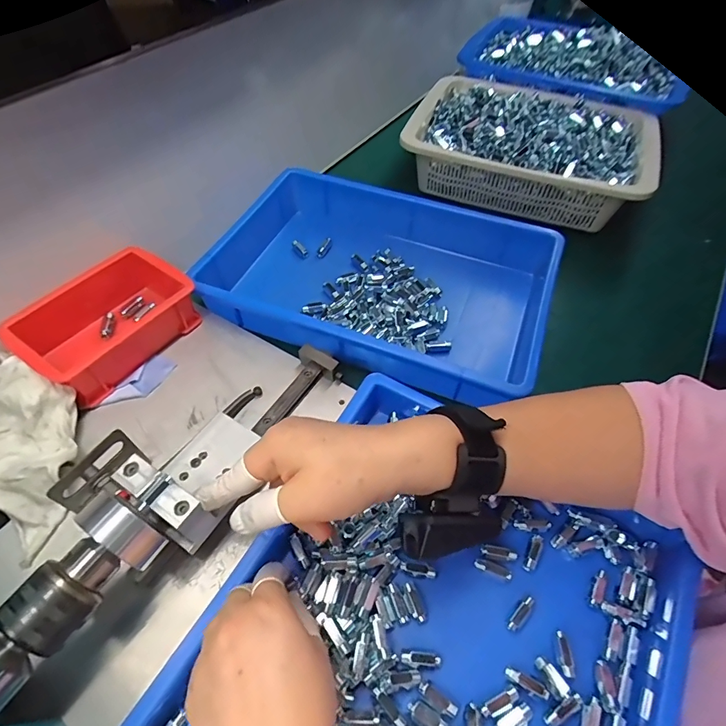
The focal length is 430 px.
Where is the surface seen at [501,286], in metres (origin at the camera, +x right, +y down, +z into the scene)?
(0.182, -0.101, 0.561)

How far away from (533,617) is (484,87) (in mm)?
710

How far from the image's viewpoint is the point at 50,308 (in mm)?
405

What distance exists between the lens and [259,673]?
216 millimetres

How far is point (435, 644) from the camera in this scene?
312 millimetres

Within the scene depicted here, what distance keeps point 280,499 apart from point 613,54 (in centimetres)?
84.8

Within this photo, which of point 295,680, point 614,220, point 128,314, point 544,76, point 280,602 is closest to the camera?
point 295,680

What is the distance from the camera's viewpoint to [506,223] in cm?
49.2

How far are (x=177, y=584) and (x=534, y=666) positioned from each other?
264mm

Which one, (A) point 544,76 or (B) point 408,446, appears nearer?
(B) point 408,446

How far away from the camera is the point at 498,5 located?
2.771 feet

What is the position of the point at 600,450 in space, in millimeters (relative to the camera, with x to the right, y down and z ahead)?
(165, 61, 296)

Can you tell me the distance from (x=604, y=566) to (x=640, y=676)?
72mm

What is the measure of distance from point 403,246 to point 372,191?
0.08 m

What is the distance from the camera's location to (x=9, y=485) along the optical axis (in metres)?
0.33

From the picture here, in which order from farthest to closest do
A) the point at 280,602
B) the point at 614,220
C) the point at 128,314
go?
the point at 614,220
the point at 128,314
the point at 280,602

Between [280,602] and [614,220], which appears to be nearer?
[280,602]

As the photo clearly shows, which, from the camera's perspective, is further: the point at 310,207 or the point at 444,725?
the point at 310,207

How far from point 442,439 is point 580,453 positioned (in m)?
0.11

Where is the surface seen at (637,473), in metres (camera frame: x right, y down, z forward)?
(0.187, 0.075, 0.290)

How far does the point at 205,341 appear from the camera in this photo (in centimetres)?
44.5

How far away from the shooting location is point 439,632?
317mm

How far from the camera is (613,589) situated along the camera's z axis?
0.33m
